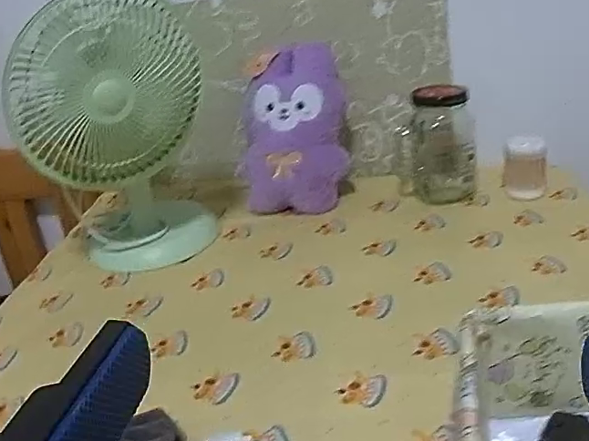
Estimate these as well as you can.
The real width of the purple plush @ 295,158 is roughly 125 mm.
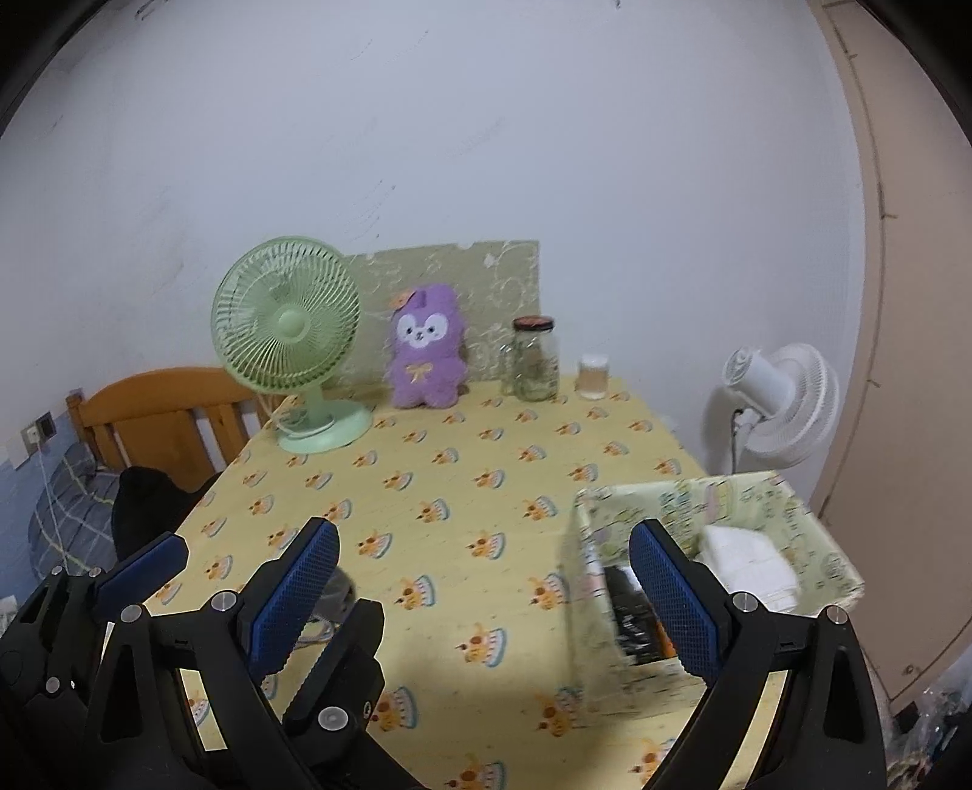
The real width of the purple plush toy @ 426,371 is roughly 120 mm.
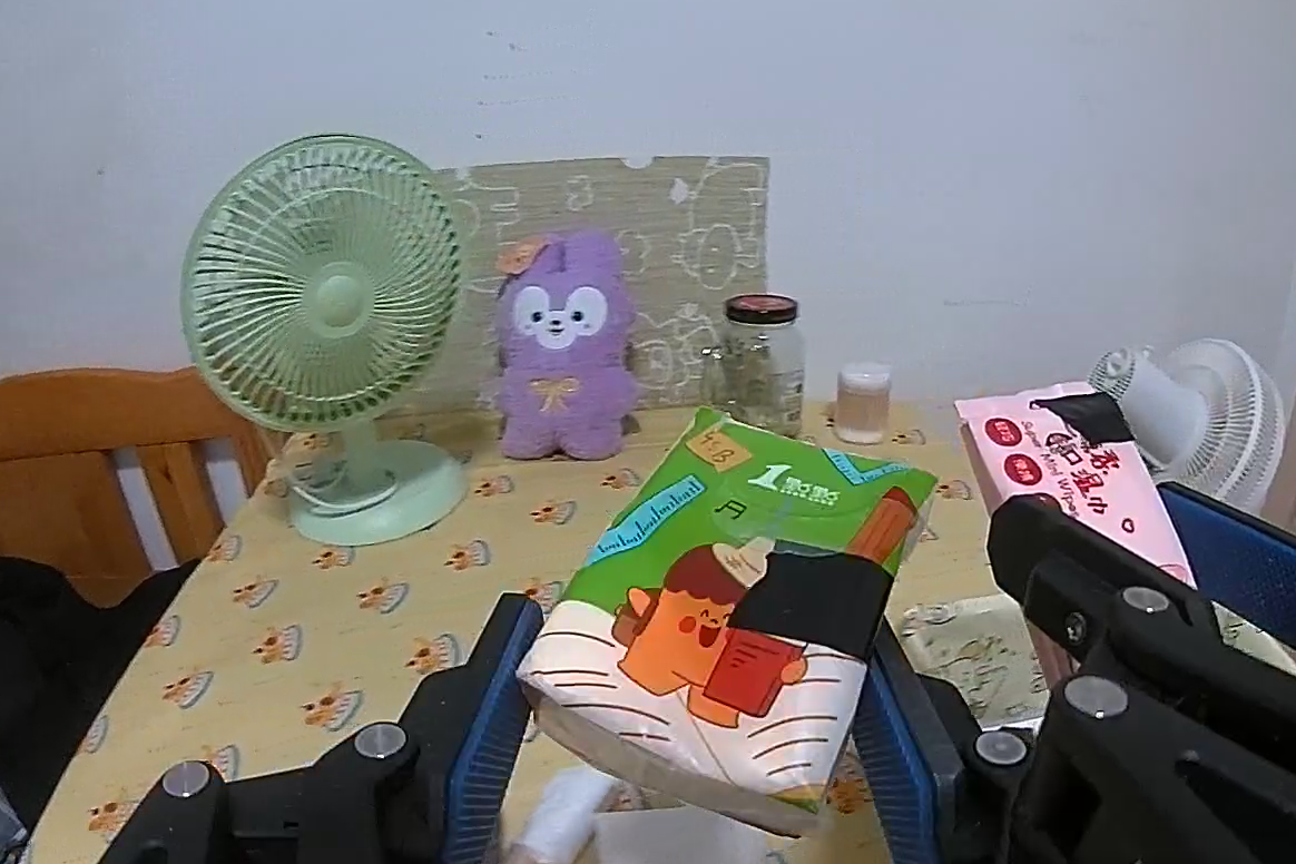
The real width of the purple plush rabbit @ 568,305 is roughly 122 mm.
